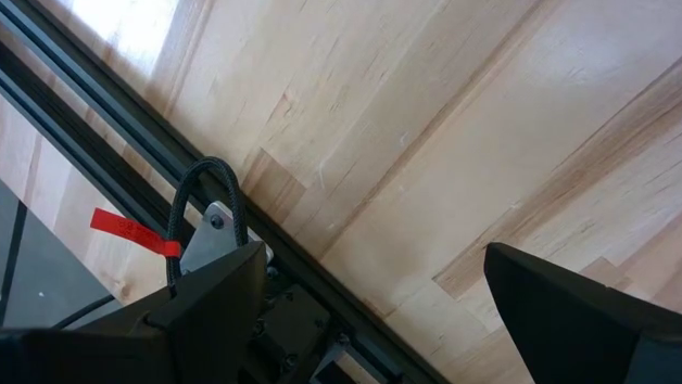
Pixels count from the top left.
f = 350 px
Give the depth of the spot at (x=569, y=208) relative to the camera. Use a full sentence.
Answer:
The scene depth at the spot at (x=569, y=208) is 16cm.
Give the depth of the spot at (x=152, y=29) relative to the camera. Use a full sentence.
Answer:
The scene depth at the spot at (x=152, y=29) is 23cm.
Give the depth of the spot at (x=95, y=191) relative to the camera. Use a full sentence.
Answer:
The scene depth at the spot at (x=95, y=191) is 30cm.
